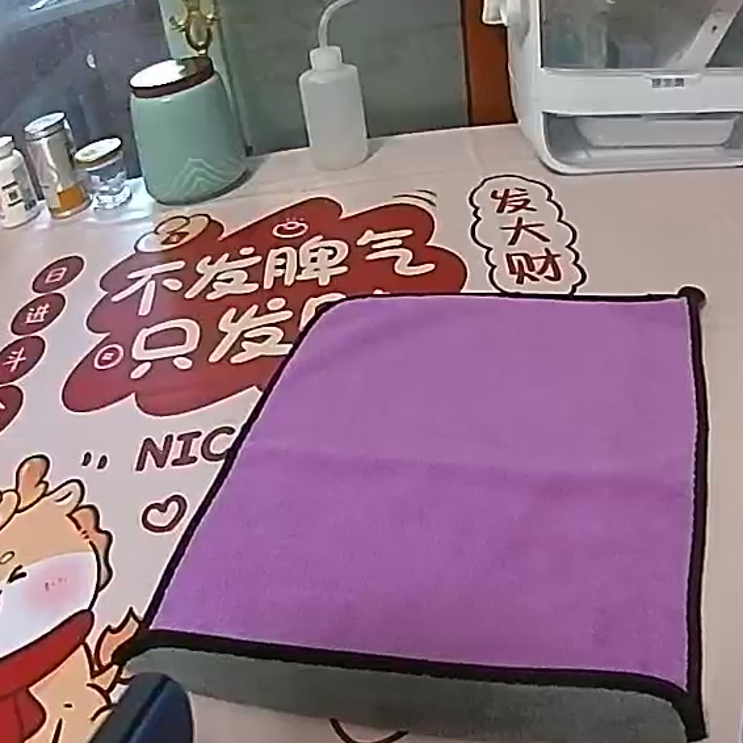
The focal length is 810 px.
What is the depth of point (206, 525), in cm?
45.9
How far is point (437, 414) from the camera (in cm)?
51.0
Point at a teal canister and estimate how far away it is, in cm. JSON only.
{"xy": [184, 130], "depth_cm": 71.4}
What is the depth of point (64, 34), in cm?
73.3
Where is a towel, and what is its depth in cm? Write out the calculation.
Pixel: (453, 521)
Edge pixels: (194, 517), (702, 519)
Apparent span = √((702 - 194)² + (519 - 517)²) = 508 px
Physical span ≈ 29.8 cm
Depth = focal length · physical span / apparent span = 810 · 29.8 / 508 = 47.5 cm
